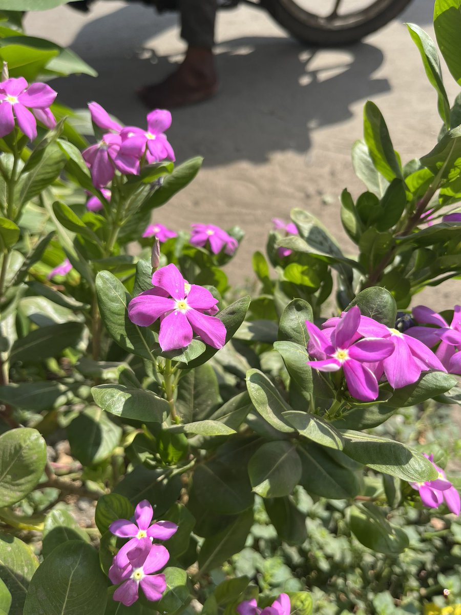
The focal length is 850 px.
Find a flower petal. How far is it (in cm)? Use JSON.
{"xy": [148, 307], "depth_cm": 36.3}
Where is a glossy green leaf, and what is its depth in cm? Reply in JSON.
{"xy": [388, 456], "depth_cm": 37.6}
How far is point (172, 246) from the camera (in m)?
0.568
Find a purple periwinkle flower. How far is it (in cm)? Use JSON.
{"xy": [178, 311], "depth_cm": 36.6}
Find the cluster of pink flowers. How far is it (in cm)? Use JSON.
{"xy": [368, 353], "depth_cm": 35.0}
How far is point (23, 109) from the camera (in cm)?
42.1
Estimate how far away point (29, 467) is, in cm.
41.5
